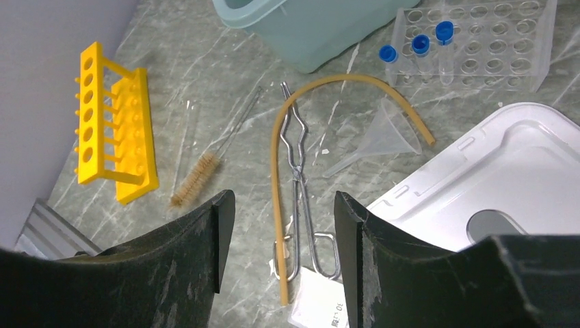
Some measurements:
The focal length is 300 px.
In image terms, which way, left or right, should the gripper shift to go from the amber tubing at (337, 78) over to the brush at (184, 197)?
Left.
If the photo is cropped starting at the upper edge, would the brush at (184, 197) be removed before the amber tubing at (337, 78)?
No.
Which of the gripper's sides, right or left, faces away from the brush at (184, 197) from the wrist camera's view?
Right.
